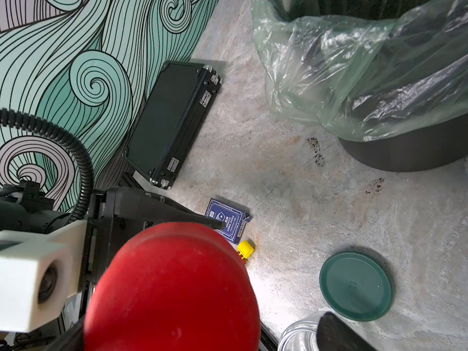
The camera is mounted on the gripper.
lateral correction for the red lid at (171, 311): 1.1 centimeters to the left.
